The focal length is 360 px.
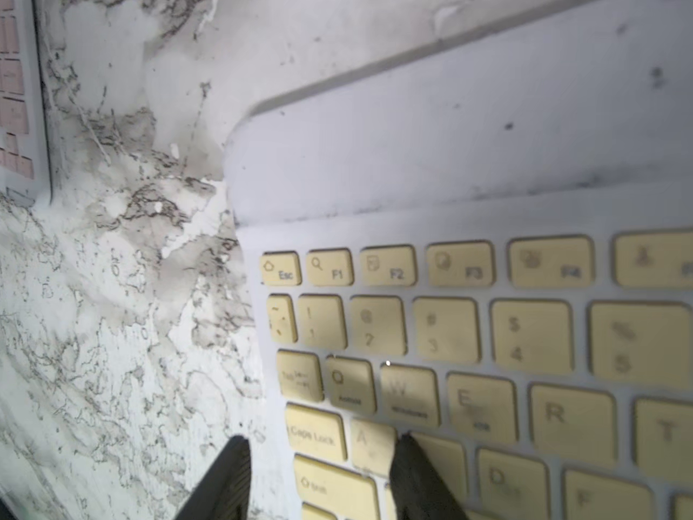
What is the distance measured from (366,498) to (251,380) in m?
0.053

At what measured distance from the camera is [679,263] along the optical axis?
6.8cm

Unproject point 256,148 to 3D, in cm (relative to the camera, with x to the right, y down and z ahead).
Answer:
(-2.8, -3.2, 10.9)

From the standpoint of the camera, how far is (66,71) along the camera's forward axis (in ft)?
0.497

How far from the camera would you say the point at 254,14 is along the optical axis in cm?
10.0

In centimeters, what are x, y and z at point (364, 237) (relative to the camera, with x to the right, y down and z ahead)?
(0.4, -0.6, 9.6)

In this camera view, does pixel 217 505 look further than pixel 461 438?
No

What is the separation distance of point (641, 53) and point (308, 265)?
0.268 ft

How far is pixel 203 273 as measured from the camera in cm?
13.4

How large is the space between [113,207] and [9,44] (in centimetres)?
9.5

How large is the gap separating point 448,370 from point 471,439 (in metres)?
0.017

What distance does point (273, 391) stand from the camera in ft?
0.396

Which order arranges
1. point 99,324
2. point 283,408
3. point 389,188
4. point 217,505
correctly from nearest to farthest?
1. point 217,505
2. point 389,188
3. point 283,408
4. point 99,324

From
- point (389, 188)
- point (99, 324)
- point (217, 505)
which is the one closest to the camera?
point (217, 505)

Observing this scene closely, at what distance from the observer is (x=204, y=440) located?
0.506ft

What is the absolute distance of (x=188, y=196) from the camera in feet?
0.426

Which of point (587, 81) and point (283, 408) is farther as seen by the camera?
point (283, 408)

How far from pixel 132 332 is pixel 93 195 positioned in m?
0.063

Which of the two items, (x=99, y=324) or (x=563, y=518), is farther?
(x=99, y=324)

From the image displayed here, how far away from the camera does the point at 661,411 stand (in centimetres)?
7.2

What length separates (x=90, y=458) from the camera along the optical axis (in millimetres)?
219

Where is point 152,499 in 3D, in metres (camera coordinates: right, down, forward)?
(-0.104, 0.119, 0.188)

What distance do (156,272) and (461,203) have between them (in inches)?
4.95
